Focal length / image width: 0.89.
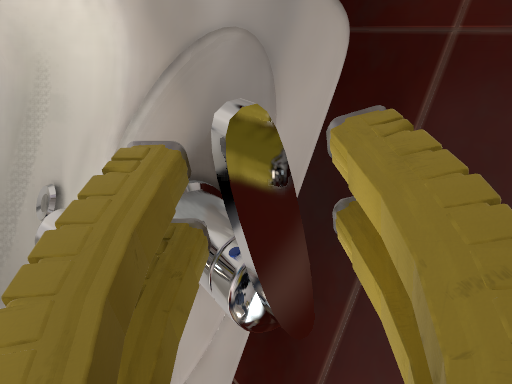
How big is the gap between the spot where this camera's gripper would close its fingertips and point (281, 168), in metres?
0.011

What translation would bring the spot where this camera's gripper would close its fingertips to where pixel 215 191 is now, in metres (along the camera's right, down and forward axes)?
(-0.028, -0.001, 0.145)

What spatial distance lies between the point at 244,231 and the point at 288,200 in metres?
0.019

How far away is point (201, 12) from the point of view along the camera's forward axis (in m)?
0.265

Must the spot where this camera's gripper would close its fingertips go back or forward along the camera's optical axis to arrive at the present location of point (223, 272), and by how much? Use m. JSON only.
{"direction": "forward", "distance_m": 0.064}

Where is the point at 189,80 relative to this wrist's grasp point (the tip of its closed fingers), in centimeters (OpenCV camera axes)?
(-4.2, -6.6, 12.2)

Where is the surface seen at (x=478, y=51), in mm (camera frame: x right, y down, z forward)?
(169, -106, 349)

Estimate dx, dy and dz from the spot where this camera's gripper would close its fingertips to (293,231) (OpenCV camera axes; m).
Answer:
(0.011, 0.014, 0.024)

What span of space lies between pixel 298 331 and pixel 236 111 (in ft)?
0.392

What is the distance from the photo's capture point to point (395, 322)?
110mm

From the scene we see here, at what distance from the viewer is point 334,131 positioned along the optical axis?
13.0 centimetres

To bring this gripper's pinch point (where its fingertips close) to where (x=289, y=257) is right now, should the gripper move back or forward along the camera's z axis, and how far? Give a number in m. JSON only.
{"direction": "forward", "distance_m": 0.030}

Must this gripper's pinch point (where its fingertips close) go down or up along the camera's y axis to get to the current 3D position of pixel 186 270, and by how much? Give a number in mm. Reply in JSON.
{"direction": "down", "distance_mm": 23}

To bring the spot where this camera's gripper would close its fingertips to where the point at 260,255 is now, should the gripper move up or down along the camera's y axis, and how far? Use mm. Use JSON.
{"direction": "down", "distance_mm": 22}

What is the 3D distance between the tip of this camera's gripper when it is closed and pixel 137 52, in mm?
150

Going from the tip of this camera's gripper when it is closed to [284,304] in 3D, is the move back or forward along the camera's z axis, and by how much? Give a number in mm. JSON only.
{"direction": "forward", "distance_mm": 45}

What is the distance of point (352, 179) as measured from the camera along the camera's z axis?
0.121 m

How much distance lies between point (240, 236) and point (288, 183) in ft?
0.083

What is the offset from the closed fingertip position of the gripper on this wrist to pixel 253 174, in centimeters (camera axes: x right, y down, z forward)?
(-0.3, -0.6, -0.2)

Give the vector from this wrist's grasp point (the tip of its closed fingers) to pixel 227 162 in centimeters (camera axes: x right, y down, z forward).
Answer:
(-1.1, -1.0, -1.1)
